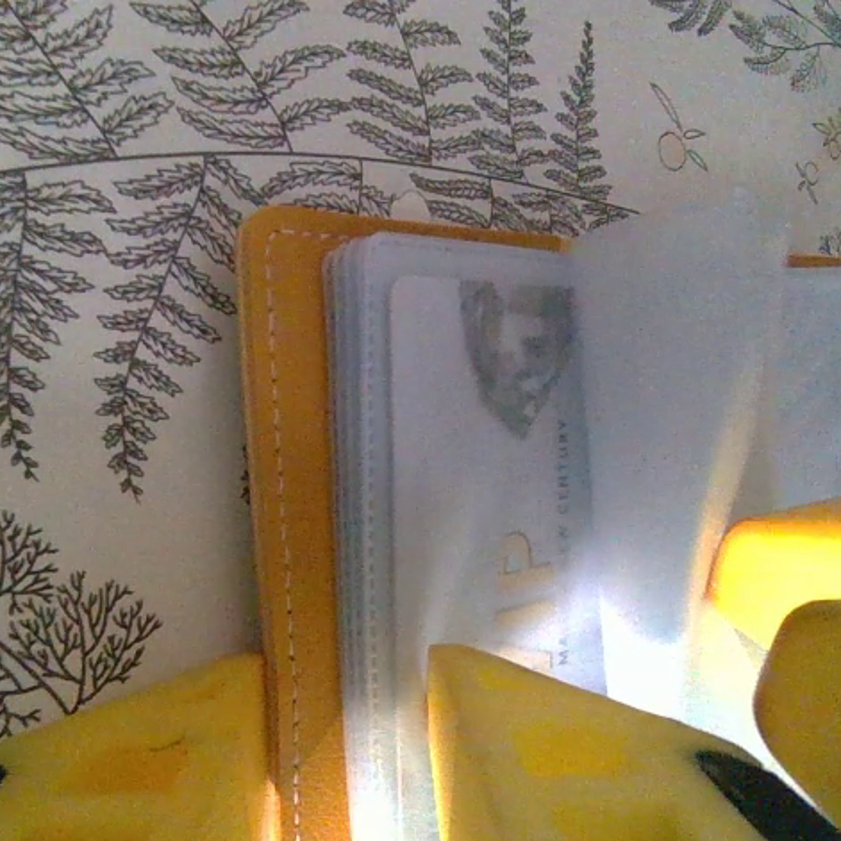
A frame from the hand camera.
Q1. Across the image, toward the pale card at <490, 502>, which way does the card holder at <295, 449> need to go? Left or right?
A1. right

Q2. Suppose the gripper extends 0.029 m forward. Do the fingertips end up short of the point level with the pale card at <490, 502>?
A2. no

